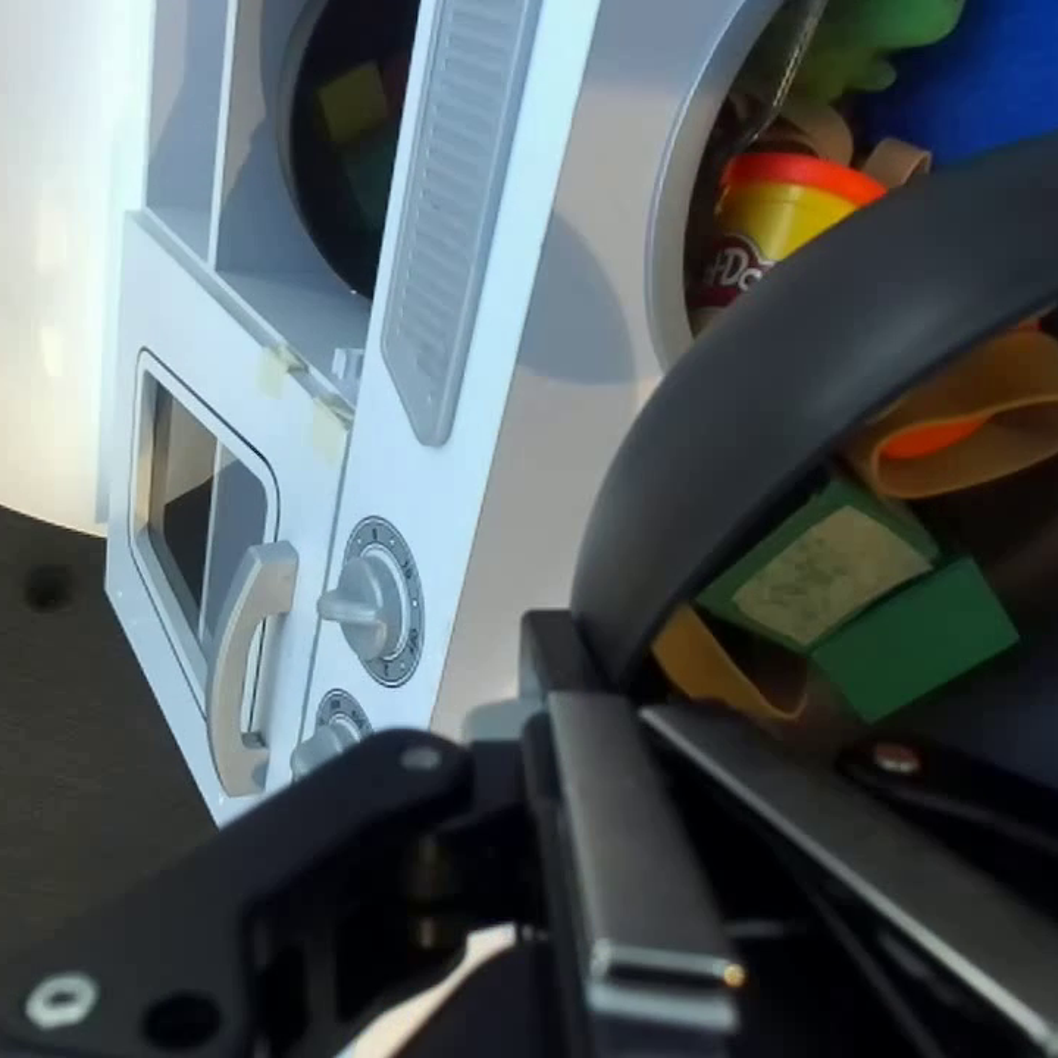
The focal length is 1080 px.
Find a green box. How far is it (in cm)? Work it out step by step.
Pixel: (935, 629)
Edge pixels: (836, 686), (993, 596)
Size in the image = √((993 - 836)² + (686 - 596)²) = 181 px
Actual size ≈ 2.9 cm
Distance from the camera = focal length × actual size / size in the image = 1080 × 2.9 / 181 = 17.3 cm
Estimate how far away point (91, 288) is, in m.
0.673
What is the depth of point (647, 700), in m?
0.147
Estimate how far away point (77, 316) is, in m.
0.677
